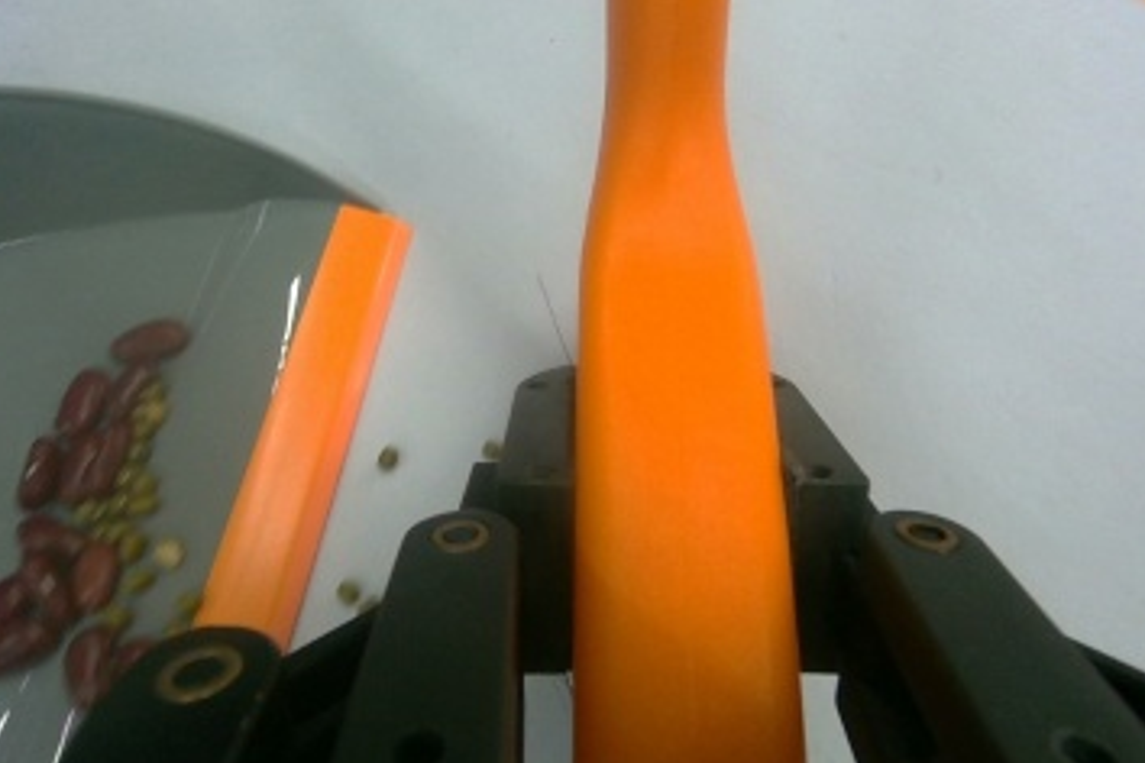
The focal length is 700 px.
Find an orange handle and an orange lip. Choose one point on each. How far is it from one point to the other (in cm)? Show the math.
Orange handle: at (680, 370), depth ≈ 8.3 cm
Orange lip: at (305, 434), depth ≈ 14.6 cm
Difference across the image ≈ 7.1 cm
Depth difference = 14.6 - 8.3 = 6.3 cm
Distance = sqrt(difference across the image^2 + depth difference^2) = sqrt(7.1^2 + 6.3^2) = 9.5 cm
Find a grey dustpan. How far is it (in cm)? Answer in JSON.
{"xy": [50, 302], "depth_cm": 16.3}
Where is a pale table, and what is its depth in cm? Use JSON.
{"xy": [1020, 273], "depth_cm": 16.4}
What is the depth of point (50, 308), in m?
0.162
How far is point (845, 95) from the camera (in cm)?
18.6
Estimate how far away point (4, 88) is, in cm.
15.5
